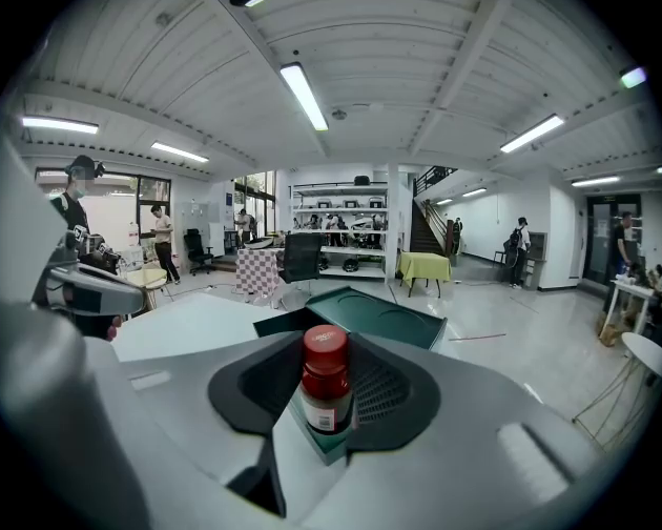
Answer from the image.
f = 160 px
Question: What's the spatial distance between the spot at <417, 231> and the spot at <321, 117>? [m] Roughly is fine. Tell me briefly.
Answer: roughly 4.6 m

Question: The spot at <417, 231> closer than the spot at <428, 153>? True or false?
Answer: False.

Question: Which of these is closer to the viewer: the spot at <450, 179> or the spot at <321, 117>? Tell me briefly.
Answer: The spot at <321, 117>, I think.

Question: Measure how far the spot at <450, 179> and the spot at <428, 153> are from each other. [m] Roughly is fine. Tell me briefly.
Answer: I'd say 1.9 m.

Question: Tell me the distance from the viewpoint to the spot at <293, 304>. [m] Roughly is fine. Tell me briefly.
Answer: The camera is 2.1 m from the spot at <293, 304>.

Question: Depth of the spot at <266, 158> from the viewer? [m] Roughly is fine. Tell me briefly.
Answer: I'd say 3.4 m.

